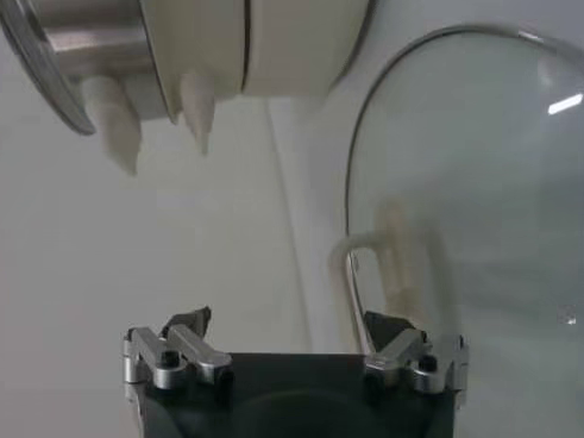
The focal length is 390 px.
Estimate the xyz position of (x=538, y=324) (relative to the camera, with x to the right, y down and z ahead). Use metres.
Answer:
(0.116, 0.049, 0.188)

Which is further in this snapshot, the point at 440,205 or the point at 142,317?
the point at 142,317

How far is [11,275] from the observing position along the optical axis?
546mm

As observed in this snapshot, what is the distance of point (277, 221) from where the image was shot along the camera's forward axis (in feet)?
2.080

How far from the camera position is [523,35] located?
16.6cm

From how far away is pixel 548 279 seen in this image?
0.583 feet

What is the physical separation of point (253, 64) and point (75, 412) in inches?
22.16

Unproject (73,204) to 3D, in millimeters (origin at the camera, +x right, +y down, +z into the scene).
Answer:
(-329, -22, 570)

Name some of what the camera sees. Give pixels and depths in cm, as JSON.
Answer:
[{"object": "cover", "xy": [510, 213], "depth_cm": 19.0}]

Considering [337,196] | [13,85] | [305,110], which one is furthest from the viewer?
[13,85]

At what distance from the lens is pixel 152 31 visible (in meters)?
0.224

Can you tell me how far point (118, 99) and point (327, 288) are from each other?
338 millimetres

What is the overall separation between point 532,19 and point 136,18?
0.198 meters

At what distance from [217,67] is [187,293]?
412 mm

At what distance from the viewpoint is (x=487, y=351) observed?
22.6 centimetres

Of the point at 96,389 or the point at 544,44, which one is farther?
the point at 96,389

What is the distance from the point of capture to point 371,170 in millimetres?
319

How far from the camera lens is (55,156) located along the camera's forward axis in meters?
0.567
